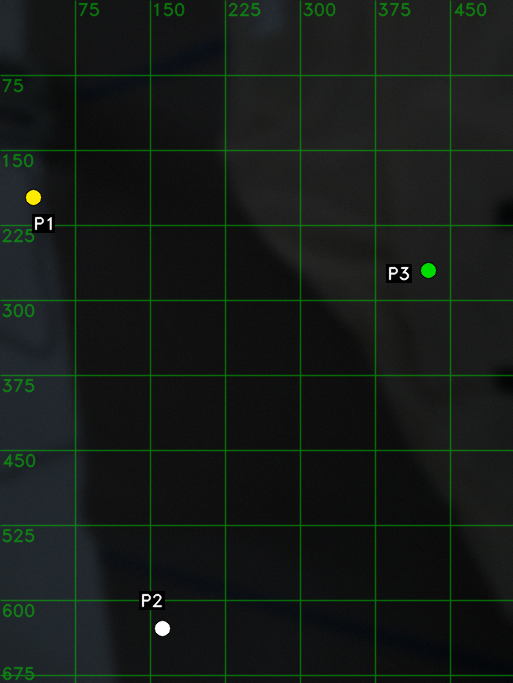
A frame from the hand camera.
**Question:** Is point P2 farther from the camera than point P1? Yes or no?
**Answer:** no

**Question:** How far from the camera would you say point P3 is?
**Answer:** approx. 11.0 inches

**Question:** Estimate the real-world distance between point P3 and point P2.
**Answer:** approx. 15.1 inches

